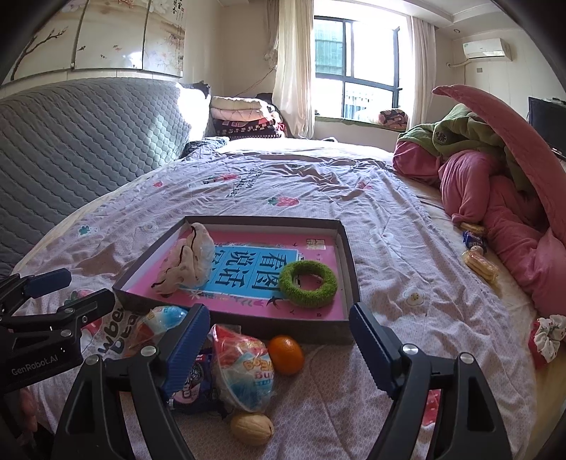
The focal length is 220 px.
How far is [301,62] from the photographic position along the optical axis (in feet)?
6.129

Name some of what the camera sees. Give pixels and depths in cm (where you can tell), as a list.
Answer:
- green ring scrunchie [307,283]
- shallow dark box [350,262]: 27.7 cm
- red-white scrunchie [546,339]
- cream scrunchie [189,258]: 24.8 cm
- walnut [252,428]: 11.5 cm

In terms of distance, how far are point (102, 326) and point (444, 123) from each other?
1081 millimetres

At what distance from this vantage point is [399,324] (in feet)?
0.739

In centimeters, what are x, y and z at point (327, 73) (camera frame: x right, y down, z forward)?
(72.0, -272.0, 253.5)

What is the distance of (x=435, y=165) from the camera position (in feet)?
2.223

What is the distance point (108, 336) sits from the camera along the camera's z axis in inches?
7.49

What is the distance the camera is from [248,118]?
167.6cm

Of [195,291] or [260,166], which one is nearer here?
[195,291]

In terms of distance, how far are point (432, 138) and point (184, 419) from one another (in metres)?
1.055

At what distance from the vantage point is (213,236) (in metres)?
0.391

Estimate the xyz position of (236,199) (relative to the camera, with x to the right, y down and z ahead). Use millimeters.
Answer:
(-113, -125, 541)

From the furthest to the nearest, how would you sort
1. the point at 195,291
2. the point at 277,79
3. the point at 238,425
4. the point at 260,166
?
the point at 277,79 → the point at 260,166 → the point at 195,291 → the point at 238,425

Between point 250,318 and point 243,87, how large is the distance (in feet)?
9.636

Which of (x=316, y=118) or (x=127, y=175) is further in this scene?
(x=316, y=118)

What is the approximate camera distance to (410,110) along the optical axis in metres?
2.092

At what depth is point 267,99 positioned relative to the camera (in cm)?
224.4

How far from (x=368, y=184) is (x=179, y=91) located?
1.435m
